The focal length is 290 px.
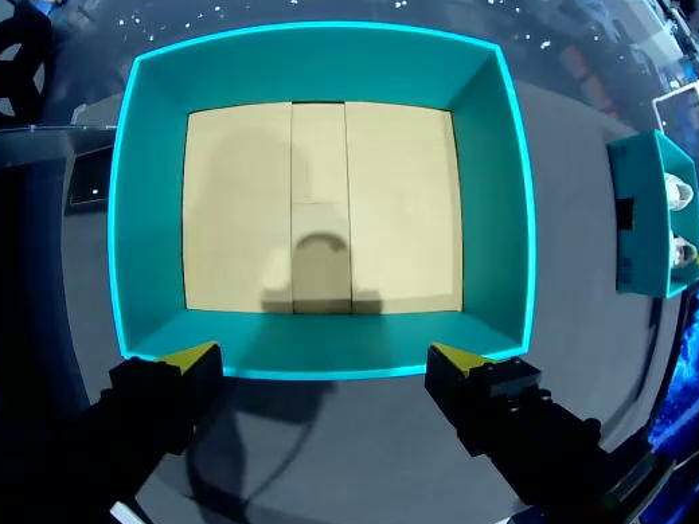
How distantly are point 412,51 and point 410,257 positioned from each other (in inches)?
9.17

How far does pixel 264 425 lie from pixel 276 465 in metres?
0.09

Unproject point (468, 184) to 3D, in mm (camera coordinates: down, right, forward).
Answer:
(-92, 145, 316)

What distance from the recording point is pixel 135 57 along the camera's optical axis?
0.29 m

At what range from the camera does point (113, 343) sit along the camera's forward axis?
0.32 metres

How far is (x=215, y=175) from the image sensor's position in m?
0.31

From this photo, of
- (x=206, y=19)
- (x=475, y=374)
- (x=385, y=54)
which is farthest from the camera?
(x=206, y=19)

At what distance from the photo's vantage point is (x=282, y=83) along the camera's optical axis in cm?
27.1

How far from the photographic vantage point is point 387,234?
13.20 inches

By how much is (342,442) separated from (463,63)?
0.50 metres

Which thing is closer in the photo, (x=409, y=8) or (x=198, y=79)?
(x=198, y=79)

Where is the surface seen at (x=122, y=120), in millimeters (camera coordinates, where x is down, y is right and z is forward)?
(-129, -209, 176)

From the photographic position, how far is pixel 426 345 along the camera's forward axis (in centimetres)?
24.3

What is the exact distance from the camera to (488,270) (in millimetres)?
285

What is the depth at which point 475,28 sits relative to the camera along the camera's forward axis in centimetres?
32.9

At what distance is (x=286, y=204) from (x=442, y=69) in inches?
9.37

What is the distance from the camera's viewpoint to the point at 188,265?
320 mm

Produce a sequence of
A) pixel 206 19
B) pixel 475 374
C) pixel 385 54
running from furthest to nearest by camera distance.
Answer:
1. pixel 206 19
2. pixel 385 54
3. pixel 475 374

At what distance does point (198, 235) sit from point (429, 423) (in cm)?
41.6

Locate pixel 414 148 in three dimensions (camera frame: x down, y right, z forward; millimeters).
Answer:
(-141, 83, 330)

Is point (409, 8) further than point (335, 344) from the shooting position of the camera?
Yes

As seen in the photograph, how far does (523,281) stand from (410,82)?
0.24 metres

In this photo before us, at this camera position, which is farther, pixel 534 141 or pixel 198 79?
pixel 534 141
